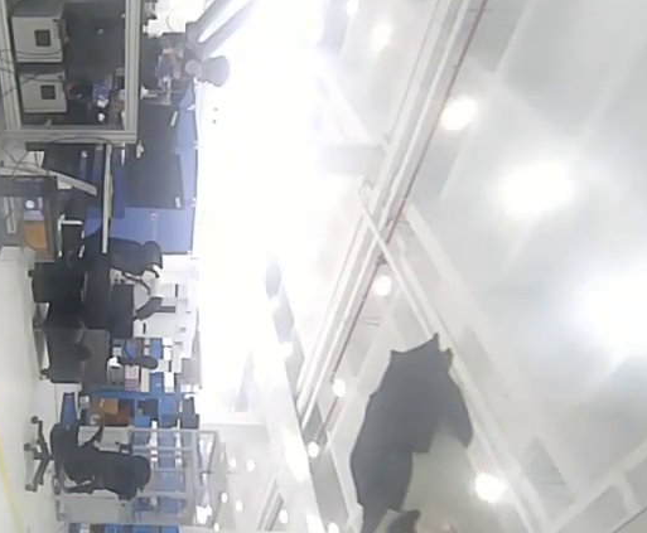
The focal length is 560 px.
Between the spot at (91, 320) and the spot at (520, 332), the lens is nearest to the spot at (91, 320).
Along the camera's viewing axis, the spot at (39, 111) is 3.2 m out.
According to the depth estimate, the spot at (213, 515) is 7.5 m from the camera.
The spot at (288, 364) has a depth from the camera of 8.8 m.
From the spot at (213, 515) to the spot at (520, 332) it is 4.3 m.
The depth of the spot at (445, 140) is 8.1 m.
